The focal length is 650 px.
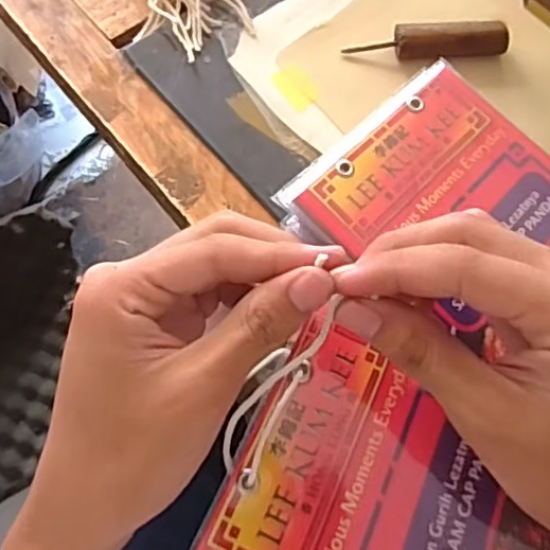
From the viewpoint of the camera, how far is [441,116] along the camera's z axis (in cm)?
30.2

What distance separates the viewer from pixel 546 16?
35.6 cm

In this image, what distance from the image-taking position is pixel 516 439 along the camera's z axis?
0.214m

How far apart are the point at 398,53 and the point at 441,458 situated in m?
0.223

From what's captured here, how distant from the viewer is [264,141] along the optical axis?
35.1 centimetres

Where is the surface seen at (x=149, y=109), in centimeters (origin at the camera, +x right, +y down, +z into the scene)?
(-7.1, -9.6, 35.8)

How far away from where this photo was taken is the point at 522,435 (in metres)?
0.212

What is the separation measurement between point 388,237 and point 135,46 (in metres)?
0.224

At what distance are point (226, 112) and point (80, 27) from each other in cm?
11.0

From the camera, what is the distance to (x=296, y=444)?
0.860 feet

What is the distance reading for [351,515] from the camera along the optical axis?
25.7 cm

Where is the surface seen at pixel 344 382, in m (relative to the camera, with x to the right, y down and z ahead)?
(0.028, 0.039, 0.268)

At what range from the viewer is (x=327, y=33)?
377mm

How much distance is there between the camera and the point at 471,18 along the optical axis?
379 millimetres

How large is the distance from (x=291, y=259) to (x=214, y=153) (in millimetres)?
147

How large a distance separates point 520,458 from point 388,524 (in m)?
0.063

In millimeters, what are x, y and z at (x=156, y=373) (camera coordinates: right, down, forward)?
(-38, 29, 220)
